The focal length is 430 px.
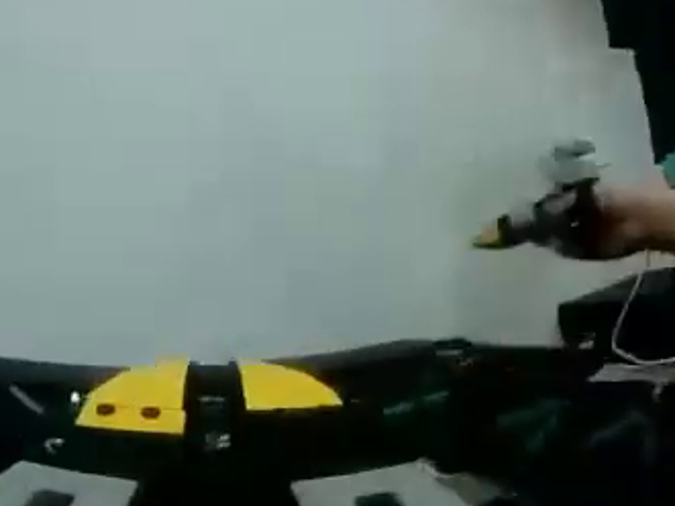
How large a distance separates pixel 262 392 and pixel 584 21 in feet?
8.125

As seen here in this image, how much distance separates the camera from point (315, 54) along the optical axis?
806 millimetres

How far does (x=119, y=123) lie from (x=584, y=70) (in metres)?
1.983

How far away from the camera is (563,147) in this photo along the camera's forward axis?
47.6 cm

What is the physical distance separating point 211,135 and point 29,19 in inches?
14.92

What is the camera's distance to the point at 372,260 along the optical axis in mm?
860

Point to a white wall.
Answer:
[180,88]

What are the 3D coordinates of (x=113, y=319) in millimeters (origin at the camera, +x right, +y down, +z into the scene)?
(-324, 111, 578)

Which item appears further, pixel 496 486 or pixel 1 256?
pixel 1 256

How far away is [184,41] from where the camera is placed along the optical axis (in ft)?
2.137

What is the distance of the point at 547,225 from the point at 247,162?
1.608 ft

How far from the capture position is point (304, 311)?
2.520 ft

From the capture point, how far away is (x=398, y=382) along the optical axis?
45.4cm

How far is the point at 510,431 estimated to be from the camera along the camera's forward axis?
0.274 meters

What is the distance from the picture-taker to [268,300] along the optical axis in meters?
0.728

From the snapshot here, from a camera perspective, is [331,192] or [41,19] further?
[331,192]

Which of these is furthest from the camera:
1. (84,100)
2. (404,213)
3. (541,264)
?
(541,264)

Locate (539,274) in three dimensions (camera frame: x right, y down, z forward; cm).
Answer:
(63.2, 9.2, 124.3)
